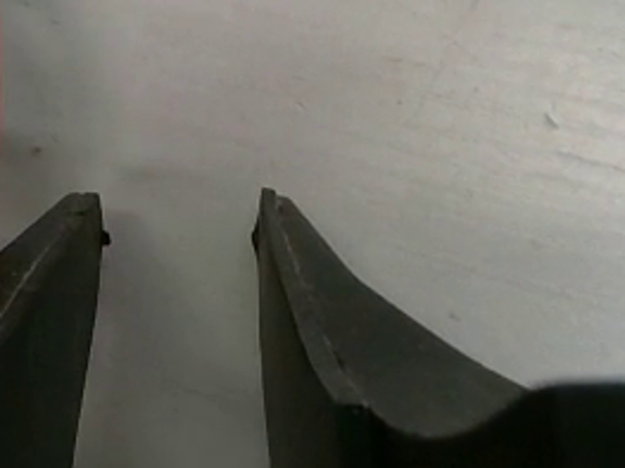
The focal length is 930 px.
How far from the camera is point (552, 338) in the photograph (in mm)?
144

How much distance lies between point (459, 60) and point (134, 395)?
7.7 centimetres

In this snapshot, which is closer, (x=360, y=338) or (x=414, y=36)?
(x=360, y=338)

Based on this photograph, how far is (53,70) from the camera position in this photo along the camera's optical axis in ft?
0.54

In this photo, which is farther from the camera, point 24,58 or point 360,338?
point 24,58

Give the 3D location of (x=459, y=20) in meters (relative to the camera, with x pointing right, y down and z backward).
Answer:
(0.023, -0.034, -0.147)

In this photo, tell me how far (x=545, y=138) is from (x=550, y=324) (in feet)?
0.09

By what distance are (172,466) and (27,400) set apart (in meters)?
0.07

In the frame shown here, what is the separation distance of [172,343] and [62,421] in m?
0.04

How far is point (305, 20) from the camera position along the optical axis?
153 millimetres

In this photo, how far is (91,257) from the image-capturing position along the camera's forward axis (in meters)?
0.14

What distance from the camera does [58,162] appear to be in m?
0.16

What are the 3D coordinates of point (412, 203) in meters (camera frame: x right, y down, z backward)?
(0.015, -0.005, -0.149)

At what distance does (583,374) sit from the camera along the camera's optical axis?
0.14m

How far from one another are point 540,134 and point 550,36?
0.050 feet

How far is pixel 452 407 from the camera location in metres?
0.07

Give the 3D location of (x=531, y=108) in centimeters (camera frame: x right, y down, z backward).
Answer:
(3.3, -1.9, -14.5)

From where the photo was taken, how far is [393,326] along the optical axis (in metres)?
0.10

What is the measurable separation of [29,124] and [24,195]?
0.01m

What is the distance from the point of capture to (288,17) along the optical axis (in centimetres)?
15.4
